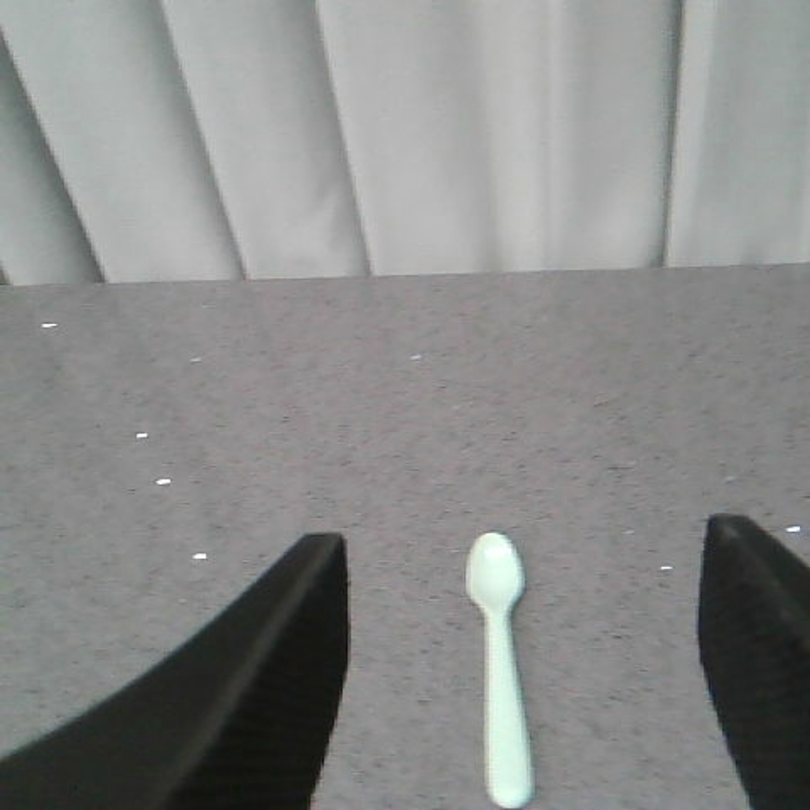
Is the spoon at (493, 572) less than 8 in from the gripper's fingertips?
No
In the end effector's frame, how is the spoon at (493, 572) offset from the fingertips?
Left by 0.4 in, then down by 9.0 in, then forward by 12.8 in
